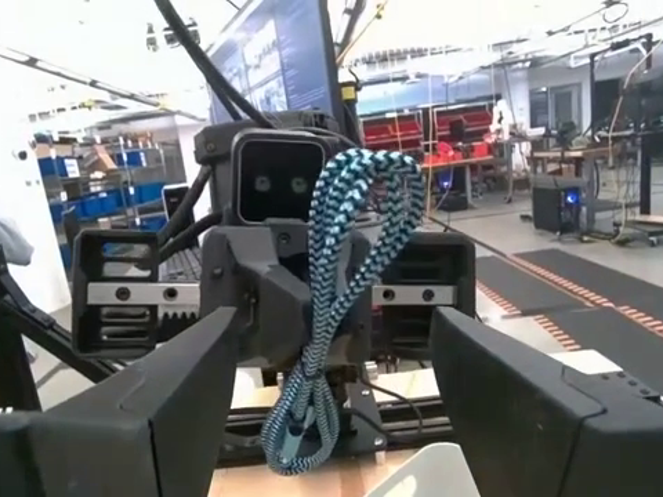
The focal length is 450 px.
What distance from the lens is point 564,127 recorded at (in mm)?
4433

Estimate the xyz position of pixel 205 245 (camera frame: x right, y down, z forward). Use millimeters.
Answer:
(-54, -1, 186)

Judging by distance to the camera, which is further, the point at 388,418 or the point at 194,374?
the point at 388,418

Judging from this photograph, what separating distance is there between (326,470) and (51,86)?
181.68 inches

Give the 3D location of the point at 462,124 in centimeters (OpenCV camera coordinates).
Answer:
(135.3, -129.0, 478.9)

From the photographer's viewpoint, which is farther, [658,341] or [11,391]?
[658,341]

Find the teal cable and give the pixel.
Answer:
(344, 262)

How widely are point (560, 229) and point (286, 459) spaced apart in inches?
188.23

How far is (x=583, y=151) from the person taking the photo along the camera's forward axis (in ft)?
14.159

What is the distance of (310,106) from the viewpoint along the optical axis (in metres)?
0.793

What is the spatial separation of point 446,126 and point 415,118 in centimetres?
35.4

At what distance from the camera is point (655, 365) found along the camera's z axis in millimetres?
2123

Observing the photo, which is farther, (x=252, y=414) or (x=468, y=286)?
(x=252, y=414)

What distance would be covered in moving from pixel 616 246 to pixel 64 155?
16.399ft

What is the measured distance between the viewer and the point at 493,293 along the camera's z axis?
3.211 meters

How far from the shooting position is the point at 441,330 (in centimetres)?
10.0

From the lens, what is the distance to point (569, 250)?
397.7cm

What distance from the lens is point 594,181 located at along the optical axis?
4185mm
